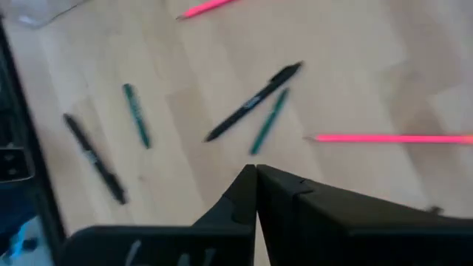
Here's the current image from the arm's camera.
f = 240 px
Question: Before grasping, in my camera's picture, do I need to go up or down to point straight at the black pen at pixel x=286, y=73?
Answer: up

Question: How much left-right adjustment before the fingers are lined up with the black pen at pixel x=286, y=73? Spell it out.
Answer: five centimetres to the right

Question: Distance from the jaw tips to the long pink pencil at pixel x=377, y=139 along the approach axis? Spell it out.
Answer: fifteen centimetres

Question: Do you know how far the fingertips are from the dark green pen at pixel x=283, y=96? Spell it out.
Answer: nineteen centimetres

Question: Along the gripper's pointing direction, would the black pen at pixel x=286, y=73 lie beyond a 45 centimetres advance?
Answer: no

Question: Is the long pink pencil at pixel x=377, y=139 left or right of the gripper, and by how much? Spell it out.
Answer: fifteen centimetres to the right

